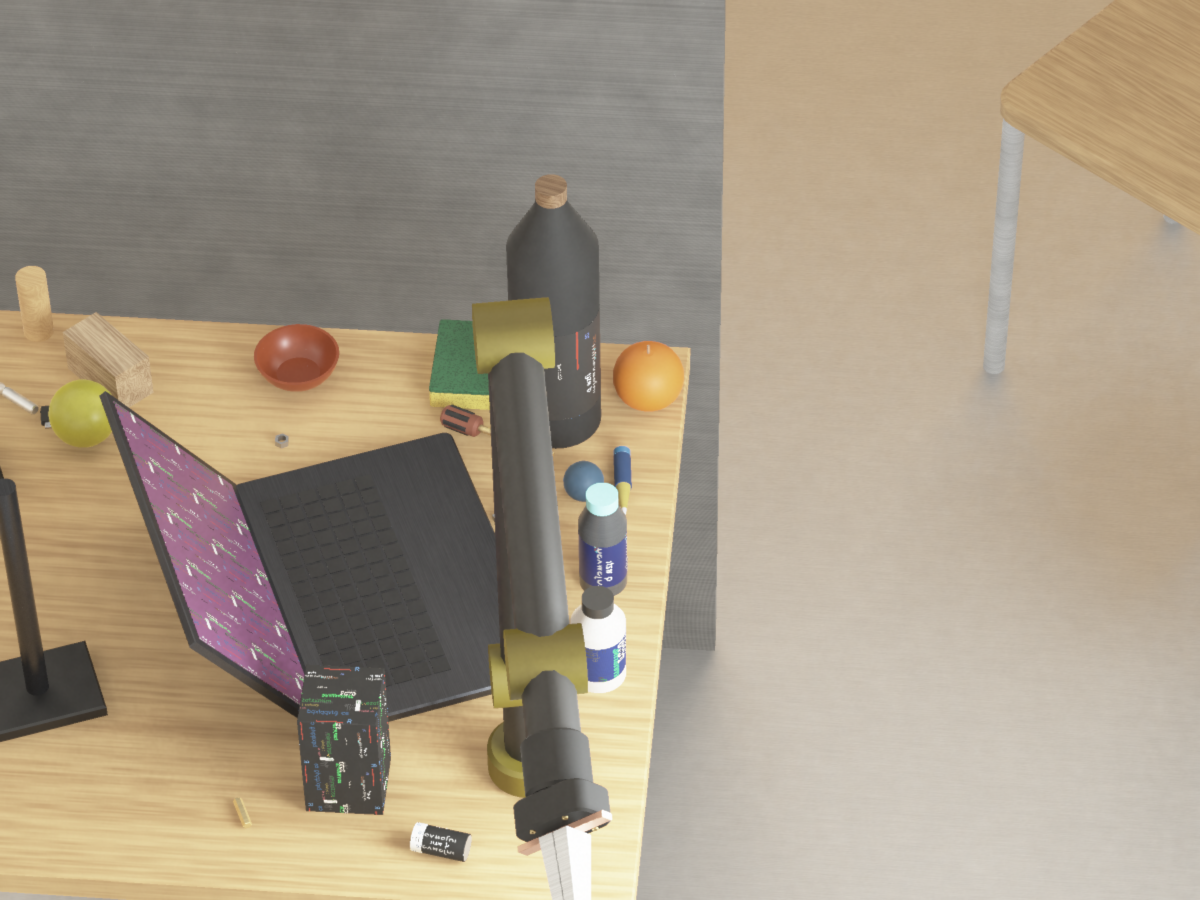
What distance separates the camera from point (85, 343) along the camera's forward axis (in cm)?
407.9

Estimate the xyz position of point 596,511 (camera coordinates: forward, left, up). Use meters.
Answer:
(3.834, 0.003, -0.057)

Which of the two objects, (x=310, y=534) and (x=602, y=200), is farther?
(x=602, y=200)

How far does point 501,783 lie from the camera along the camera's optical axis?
147.14 inches

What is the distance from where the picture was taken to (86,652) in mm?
3849

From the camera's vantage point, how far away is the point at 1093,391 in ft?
17.355

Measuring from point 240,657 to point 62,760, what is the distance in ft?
0.684

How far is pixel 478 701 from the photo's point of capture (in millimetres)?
3822

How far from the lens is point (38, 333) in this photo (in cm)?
414.5

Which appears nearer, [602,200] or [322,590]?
[322,590]

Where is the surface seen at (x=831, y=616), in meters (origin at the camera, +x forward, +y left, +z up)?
(5.031, -0.283, -0.203)

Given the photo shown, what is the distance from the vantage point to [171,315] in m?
4.657

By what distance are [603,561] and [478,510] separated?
16.4cm

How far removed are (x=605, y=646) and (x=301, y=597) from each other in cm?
31.2

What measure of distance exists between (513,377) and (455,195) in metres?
1.160

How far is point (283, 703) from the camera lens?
3736 mm

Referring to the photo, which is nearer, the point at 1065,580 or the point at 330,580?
the point at 330,580
